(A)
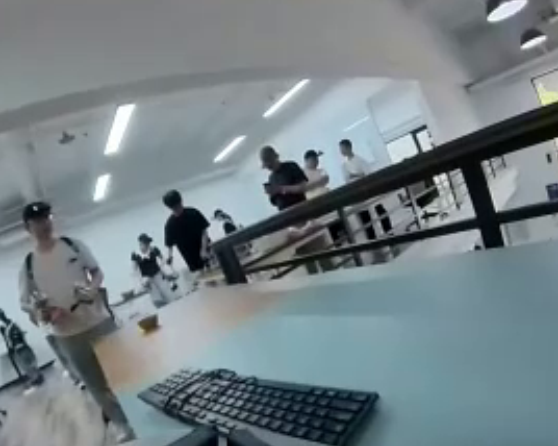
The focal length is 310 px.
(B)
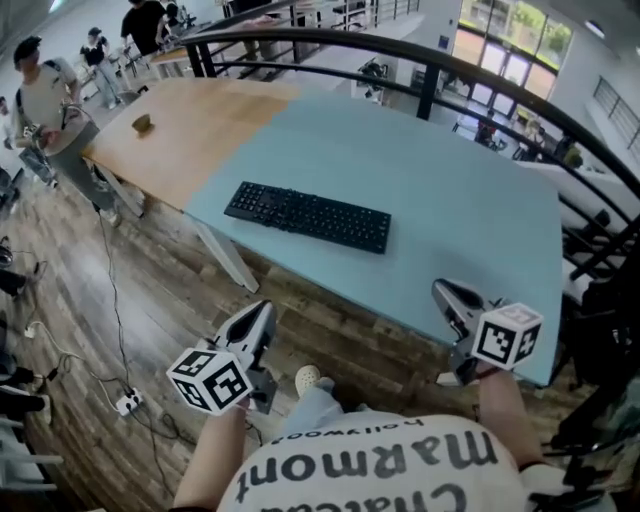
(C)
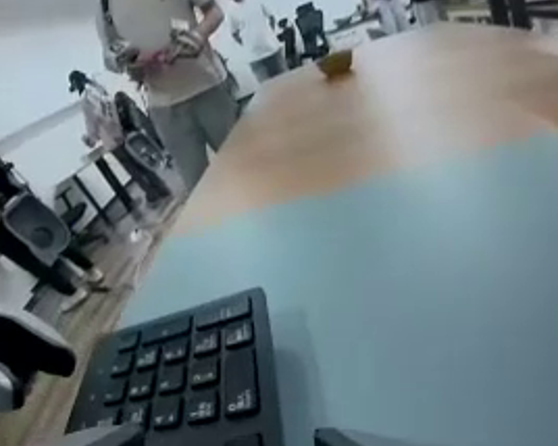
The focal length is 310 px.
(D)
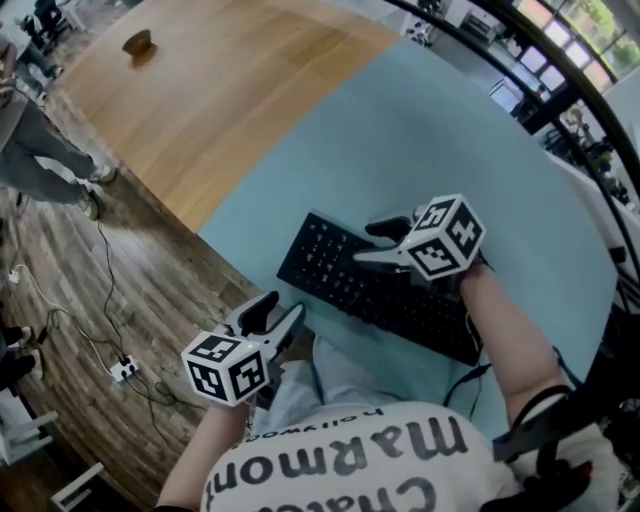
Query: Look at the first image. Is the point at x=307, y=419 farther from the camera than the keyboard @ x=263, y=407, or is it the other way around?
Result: The keyboard @ x=263, y=407.
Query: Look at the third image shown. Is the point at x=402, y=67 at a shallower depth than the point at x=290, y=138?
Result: No.
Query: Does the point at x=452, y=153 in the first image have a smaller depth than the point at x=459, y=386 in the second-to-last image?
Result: No.
